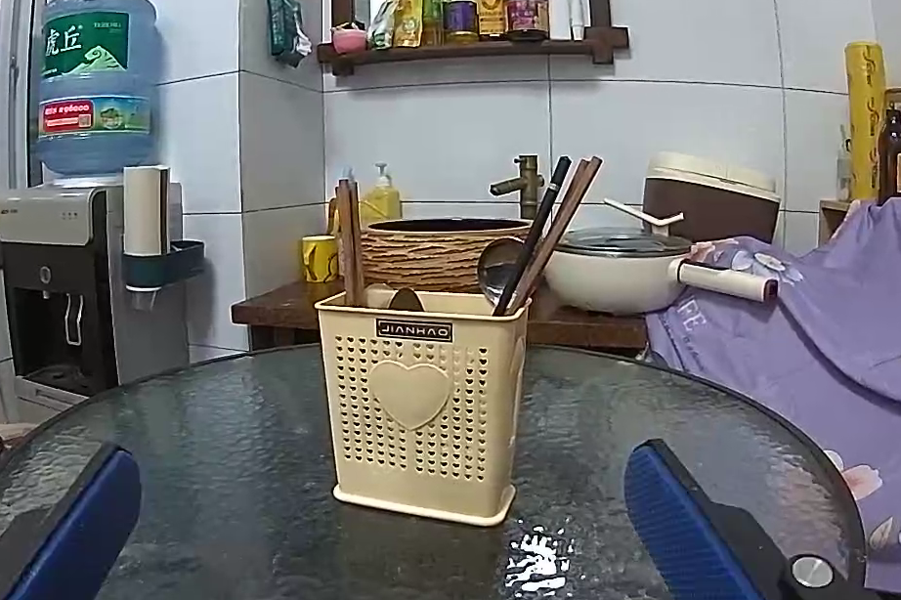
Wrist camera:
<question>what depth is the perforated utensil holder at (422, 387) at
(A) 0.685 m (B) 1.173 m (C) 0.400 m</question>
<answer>C</answer>
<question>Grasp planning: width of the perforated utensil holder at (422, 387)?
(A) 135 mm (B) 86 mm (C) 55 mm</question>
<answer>A</answer>
